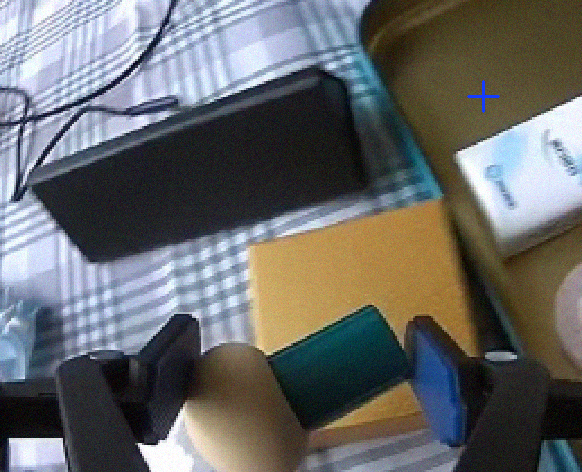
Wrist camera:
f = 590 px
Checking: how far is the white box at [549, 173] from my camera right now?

24.5 cm

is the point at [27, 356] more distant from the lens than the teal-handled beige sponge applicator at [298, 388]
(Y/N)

Y

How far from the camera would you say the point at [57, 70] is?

44.7 cm

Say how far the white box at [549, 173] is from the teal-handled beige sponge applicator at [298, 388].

17.3 cm

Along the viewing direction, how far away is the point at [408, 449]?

23.2 cm

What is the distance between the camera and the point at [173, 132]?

26.9 cm

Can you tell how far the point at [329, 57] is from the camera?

34.5 cm

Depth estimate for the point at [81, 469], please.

6.4 cm

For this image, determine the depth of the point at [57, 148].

40.4 cm

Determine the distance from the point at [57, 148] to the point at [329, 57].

20.6 cm

